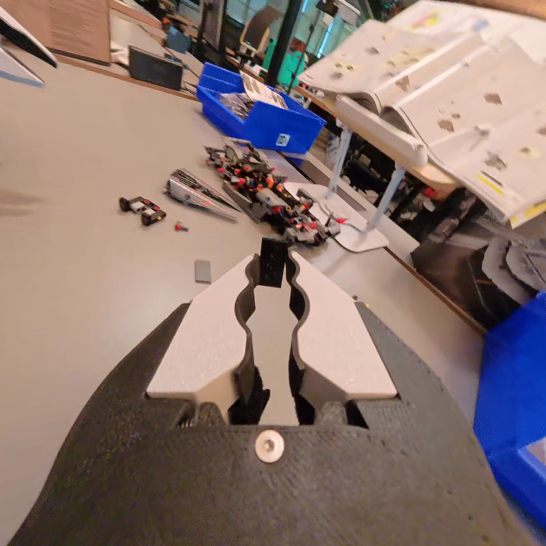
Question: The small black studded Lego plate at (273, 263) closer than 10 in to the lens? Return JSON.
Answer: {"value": true}

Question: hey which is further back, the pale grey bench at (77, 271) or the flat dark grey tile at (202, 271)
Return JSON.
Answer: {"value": "flat dark grey tile"}

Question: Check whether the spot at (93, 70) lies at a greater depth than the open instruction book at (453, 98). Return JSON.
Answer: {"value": true}

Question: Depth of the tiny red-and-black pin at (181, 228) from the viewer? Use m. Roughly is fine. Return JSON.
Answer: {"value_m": 0.30}

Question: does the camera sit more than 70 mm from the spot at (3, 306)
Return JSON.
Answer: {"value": true}

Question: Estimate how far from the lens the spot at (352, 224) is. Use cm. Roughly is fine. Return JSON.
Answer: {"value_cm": 50}

